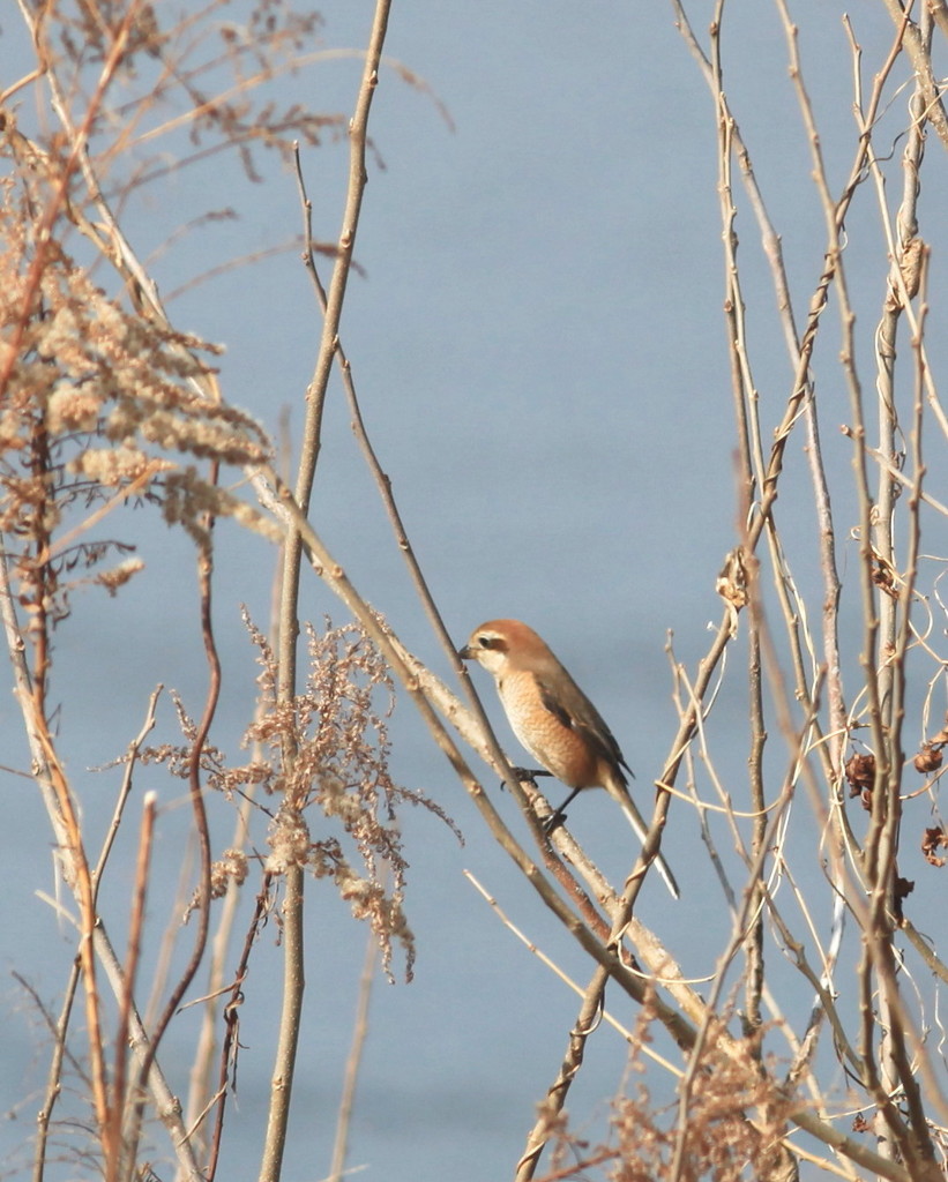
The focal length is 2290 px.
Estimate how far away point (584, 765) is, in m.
1.241
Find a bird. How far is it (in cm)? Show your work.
Position in the image: (557, 719)
Edges: (484, 625), (680, 896)
Size in pixels = √((680 - 484)² + (896 - 625)²) = 334 px
Real size ≈ 18.5 cm
Distance from the camera = focal length · real size / size in pixels = 2290 · 18.5 / 334 = 126.8 cm
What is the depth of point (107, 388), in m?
0.618
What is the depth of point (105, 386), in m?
0.618
